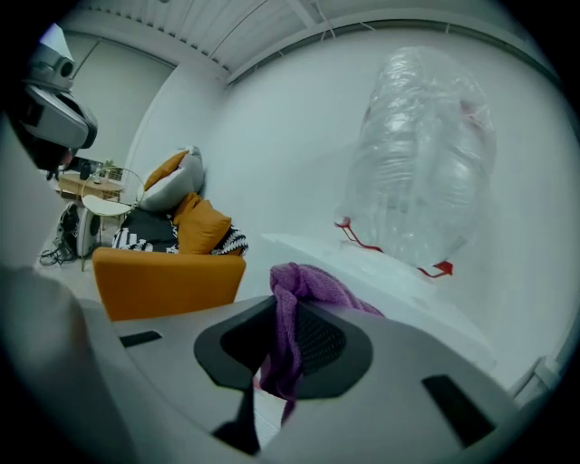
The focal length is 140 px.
<question>distance from camera to pixel (308, 308)?</question>
<answer>8.9 centimetres</answer>
<question>I need to know which of pixel (245, 214) and the purple woven cloth at (306, 285) is farther from the camera.</question>
<answer>Pixel (245, 214)</answer>
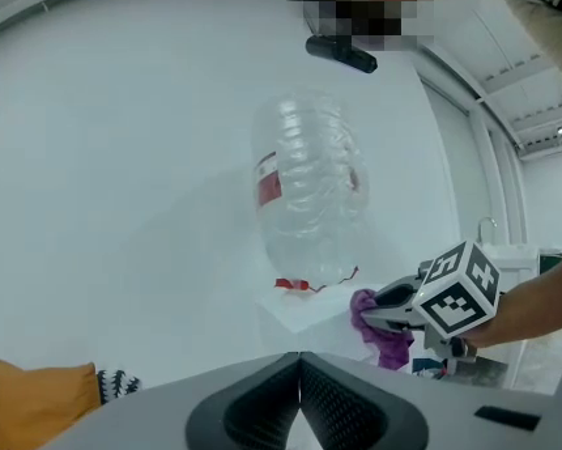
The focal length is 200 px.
<question>distance from camera to the bottle at (309, 192)?</question>
<answer>39.0 centimetres</answer>
<question>I need to know which of pixel (454, 119) and the cloth at (373, 334) is farther from the camera.</question>
<answer>Pixel (454, 119)</answer>
